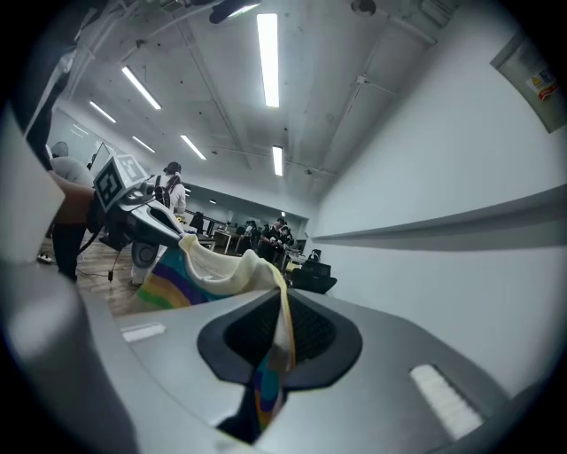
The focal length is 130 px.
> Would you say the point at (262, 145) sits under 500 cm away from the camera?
Yes.
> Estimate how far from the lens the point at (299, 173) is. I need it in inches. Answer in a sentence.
The point at (299, 173) has a depth from the camera of 155.5 in.
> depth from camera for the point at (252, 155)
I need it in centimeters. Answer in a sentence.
From where the picture was taken, the point at (252, 155) is about 399.4 cm away.
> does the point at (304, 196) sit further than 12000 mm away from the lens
No.
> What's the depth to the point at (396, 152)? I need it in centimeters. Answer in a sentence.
The z-distance from the camera to the point at (396, 152) is 99.7 cm.
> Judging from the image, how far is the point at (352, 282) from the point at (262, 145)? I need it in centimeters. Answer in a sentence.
The distance of the point at (352, 282) from the point at (262, 145) is about 373.8 cm.
